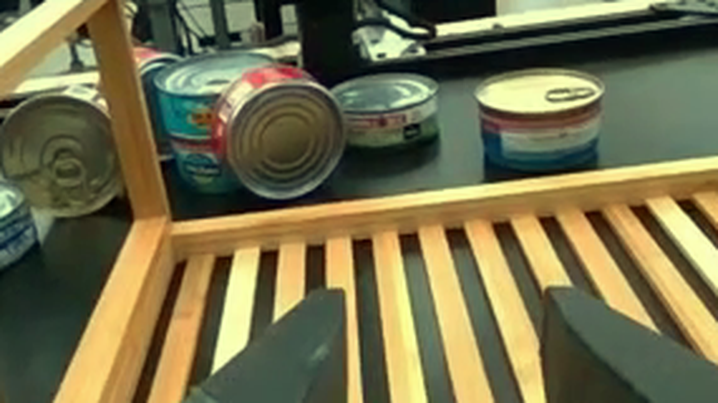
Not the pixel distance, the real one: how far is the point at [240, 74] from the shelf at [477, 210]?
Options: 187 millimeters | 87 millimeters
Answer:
187 millimeters
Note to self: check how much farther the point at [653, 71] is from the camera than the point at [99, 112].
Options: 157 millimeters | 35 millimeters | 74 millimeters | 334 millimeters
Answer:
157 millimeters
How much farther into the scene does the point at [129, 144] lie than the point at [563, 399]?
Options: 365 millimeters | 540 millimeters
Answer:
365 millimeters
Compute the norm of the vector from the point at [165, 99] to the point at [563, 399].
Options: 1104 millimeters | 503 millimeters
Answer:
503 millimeters
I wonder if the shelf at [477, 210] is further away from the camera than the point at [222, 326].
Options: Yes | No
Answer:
Yes
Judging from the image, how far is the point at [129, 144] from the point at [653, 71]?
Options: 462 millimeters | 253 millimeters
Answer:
462 millimeters
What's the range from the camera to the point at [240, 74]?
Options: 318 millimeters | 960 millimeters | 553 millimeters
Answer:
553 millimeters
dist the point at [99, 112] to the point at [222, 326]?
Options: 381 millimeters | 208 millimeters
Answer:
208 millimeters
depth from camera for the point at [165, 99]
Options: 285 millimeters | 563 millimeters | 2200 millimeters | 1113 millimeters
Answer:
563 millimeters
